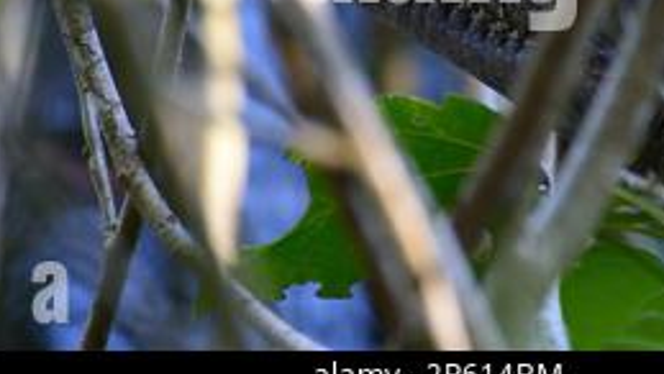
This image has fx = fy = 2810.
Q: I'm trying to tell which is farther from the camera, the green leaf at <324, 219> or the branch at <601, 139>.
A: the green leaf
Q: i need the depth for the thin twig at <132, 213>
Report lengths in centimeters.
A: ~158.3 centimeters
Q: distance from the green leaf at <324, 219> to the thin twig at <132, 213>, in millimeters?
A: ~145 millimeters
